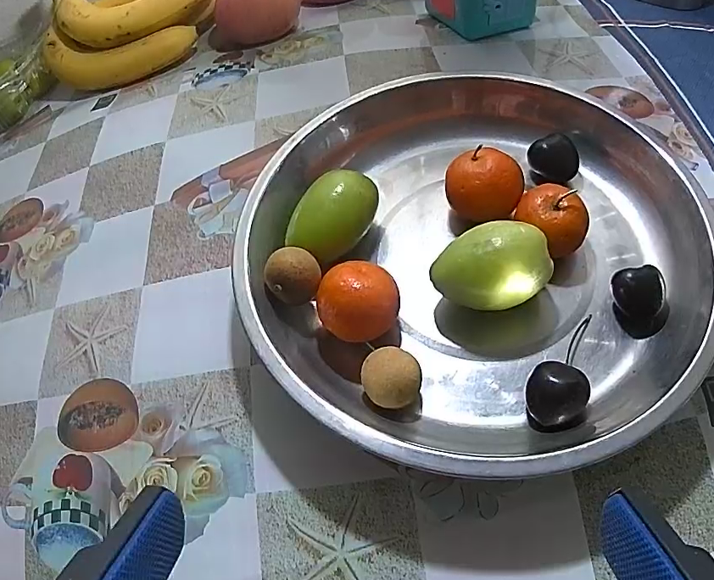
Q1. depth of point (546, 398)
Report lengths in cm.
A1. 19.6 cm

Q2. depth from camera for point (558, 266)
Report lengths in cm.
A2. 24.7 cm

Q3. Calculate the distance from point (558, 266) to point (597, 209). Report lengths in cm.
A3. 4.8 cm

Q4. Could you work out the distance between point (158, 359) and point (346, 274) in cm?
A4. 10.9 cm

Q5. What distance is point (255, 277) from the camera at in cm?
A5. 23.6 cm

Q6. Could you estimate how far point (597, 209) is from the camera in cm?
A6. 26.3 cm

